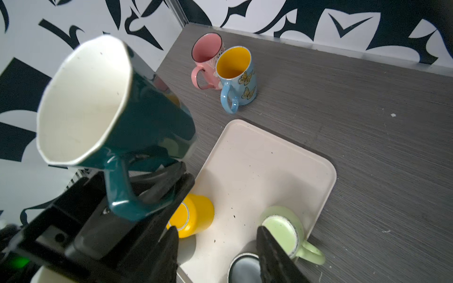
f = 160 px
### Which side of the gripper, from the camera's view, would an incorrect description put the teal mug near (115,124) on, right or left?
Right

### For which would a laser rangefinder at the camera measure a longer light flight time: the light green mug near (279,219) or the teal mug near (115,124)?
The light green mug

### Which of the light green mug near (279,219) or the teal mug near (115,124) would a right-to-left scan of the image pass over first?
The light green mug

### Suppose the gripper picks items starting from the bottom of the frame and working up. Which of the teal mug near (115,124) or the light green mug near (279,219) does it pick first?
The light green mug

### In the camera's view, shifting the gripper which way, left or right, would widen the sideways gap to the light green mug near (279,219)?
Left

